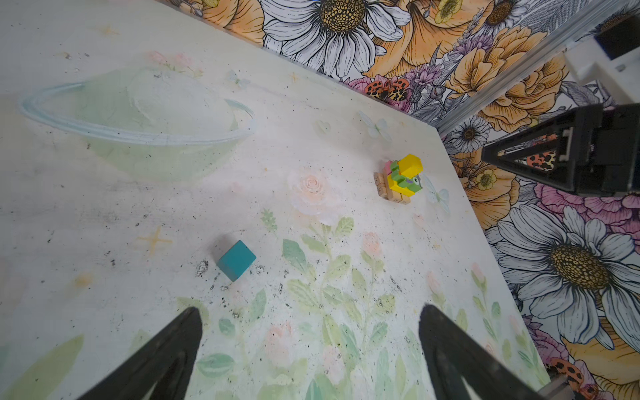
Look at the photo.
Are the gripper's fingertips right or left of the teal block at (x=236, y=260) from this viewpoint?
Right

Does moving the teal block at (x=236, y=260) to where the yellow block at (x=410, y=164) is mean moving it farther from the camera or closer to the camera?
Farther

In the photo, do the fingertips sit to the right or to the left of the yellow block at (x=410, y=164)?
Left

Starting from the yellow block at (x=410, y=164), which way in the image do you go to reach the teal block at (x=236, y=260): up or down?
Down

